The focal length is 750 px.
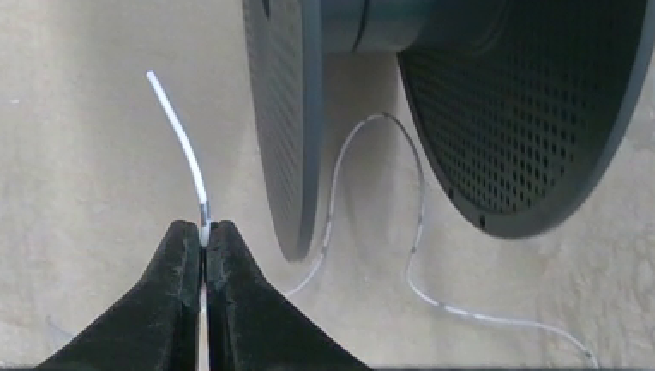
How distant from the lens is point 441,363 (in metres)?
0.33

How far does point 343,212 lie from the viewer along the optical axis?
325 millimetres

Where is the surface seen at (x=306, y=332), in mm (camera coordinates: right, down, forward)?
(-3, 18, 92)

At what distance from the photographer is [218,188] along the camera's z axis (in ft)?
1.04

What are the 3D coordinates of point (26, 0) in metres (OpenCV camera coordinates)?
(-0.130, -0.080, 0.304)

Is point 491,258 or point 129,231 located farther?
point 491,258

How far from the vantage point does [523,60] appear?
0.20m

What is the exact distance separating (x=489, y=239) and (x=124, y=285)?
0.517 feet

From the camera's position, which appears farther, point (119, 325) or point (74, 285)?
point (74, 285)

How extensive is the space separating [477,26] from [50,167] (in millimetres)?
187

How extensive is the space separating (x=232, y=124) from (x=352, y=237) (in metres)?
0.07

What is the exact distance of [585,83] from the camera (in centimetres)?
17.6

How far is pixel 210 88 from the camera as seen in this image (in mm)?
316

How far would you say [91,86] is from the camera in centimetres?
30.9

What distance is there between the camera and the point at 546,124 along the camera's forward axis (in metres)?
0.19

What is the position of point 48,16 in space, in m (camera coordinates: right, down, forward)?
(-0.120, -0.073, 0.306)

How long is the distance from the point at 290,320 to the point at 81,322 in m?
0.24

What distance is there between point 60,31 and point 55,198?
0.236 feet

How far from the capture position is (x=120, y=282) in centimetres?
31.0

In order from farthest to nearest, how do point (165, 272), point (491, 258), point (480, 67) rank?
point (491, 258) > point (480, 67) > point (165, 272)

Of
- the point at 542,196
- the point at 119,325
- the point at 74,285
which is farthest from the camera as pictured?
the point at 74,285

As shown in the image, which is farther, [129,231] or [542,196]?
[129,231]
